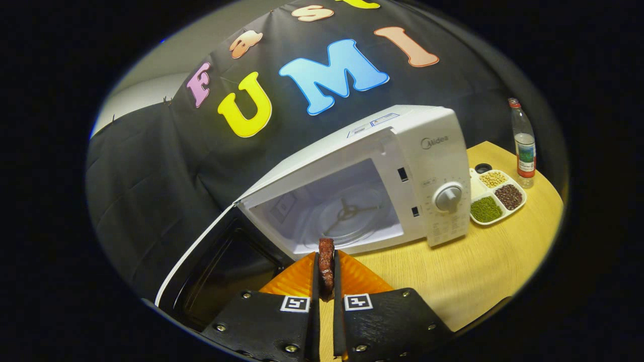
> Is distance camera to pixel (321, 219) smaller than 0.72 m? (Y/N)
Y.
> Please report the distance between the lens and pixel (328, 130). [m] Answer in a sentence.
Seen from the camera, pixel (328, 130) lies at a depth of 0.596 m.
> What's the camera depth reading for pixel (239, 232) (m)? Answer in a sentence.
In camera coordinates, pixel (239, 232) has a depth of 0.276 m.
